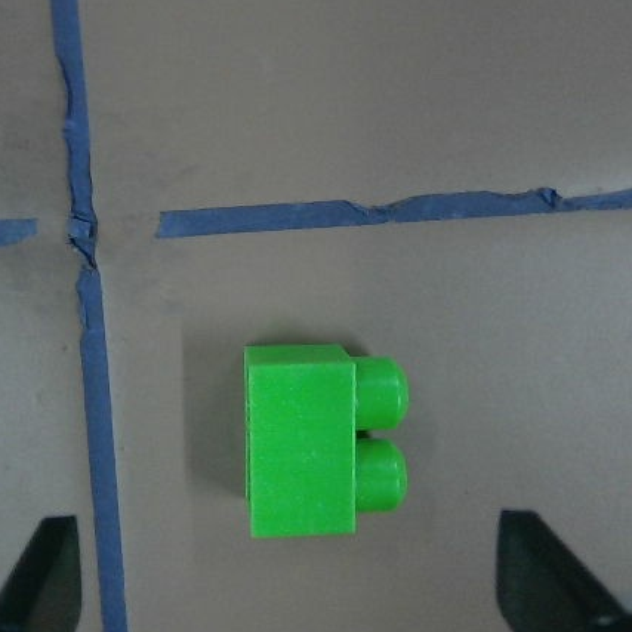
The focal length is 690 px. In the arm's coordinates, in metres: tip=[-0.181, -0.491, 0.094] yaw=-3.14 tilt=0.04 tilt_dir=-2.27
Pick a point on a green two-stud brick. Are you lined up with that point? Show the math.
Green two-stud brick: at (305, 438)
Where the gripper would land: (263, 429)
Error right in the picture ≈ 0.014 m
Error up in the picture ≈ -0.004 m
Picture right, in the arm's axes = (cos(yaw), sin(yaw)) = (cos(-3.14), sin(-3.14)) = (-1.000, -0.002)
Picture up, in the arm's axes = (-sin(yaw), cos(yaw)) = (0.002, -1.000)
Move = error right * picture right + error up * picture up = 0.014 * (-1.000, -0.002) + (-0.004) * (0.002, -1.000) = (-0.014, 0.004) m
Target = tip + move = (-0.181, -0.491) + (-0.014, 0.004) = (-0.195, -0.487) m
Length of the move = sqrt((-0.014)^2 + 0.004^2) = 0.015 m
Lined up (within 0.02 m)? 0.015 < 0.02, so yes
